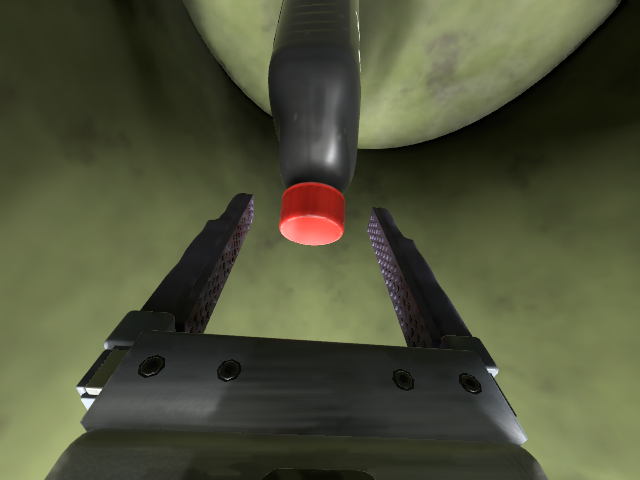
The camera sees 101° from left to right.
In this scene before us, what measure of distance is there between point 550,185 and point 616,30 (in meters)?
0.134

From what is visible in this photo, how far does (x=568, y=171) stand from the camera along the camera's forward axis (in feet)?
0.788

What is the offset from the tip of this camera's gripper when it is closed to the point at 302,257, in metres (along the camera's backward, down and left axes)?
(-0.125, 0.037, 0.015)

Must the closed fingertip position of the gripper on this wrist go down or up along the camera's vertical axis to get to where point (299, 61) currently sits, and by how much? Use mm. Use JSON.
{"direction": "up", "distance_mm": 76}

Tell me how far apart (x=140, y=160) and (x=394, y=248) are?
0.182 m

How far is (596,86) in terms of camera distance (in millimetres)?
234

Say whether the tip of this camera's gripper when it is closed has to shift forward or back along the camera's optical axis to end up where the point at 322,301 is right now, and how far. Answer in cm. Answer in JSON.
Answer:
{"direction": "forward", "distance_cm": 11.2}

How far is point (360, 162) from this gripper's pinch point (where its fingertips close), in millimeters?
235

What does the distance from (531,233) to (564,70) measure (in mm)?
169

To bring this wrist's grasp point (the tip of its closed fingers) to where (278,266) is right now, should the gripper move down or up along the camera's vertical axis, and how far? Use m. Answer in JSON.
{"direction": "down", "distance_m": 0.045}

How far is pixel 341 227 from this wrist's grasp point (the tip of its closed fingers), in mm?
26

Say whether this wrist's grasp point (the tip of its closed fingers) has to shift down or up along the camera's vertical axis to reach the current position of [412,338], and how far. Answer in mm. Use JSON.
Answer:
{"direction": "down", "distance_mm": 53}

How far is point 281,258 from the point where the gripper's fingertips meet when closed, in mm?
124

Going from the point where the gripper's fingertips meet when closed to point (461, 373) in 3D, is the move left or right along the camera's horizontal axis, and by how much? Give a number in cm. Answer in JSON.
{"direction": "right", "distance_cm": 3.7}

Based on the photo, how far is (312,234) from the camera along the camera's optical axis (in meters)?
0.159

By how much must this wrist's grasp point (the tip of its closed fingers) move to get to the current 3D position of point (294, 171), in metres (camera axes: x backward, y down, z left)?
(0.011, -0.024, 0.010)

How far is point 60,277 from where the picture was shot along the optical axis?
134 millimetres

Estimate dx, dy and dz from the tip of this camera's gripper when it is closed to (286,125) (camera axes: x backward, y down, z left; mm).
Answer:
(19, -47, 14)

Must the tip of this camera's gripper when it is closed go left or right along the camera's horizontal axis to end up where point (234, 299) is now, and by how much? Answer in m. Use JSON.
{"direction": "left", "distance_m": 0.072}

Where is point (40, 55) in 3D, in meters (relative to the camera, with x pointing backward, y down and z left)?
(-0.122, -0.085, 0.129)
